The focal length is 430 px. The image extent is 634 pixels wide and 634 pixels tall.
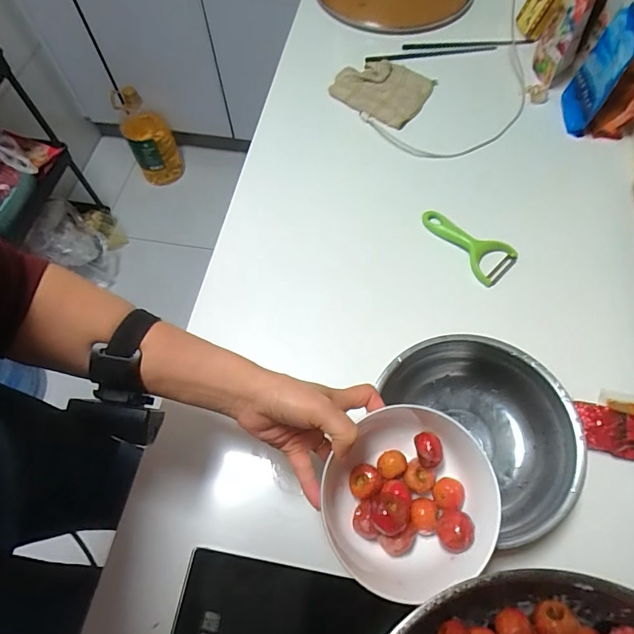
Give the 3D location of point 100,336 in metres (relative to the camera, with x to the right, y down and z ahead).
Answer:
(-0.165, 0.015, 0.329)

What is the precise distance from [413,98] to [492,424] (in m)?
0.535

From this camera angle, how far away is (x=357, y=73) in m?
0.719

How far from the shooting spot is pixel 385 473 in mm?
374

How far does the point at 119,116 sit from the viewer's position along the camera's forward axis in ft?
4.952

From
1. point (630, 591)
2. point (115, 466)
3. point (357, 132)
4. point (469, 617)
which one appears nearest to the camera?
point (630, 591)

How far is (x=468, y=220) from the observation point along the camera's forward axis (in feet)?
2.714

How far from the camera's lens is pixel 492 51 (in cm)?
78.4

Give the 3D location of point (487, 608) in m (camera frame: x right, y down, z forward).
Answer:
(0.130, 0.222, 0.330)

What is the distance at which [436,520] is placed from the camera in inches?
14.08

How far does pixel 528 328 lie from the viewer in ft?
3.036

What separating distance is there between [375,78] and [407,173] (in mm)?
167

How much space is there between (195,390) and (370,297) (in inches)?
30.72

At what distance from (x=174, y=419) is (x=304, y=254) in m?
0.666

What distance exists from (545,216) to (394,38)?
43.6cm

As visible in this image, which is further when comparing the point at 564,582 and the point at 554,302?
the point at 554,302

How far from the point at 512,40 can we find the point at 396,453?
0.753 metres

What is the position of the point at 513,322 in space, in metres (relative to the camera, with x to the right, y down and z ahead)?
(0.430, 0.013, 0.946)

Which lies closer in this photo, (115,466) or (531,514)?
(531,514)

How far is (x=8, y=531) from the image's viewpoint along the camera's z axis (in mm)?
391

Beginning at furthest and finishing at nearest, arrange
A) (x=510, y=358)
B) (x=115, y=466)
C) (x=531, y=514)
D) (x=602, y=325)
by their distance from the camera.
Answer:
(x=602, y=325)
(x=115, y=466)
(x=510, y=358)
(x=531, y=514)

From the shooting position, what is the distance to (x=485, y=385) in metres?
0.485

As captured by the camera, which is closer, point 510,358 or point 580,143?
point 510,358
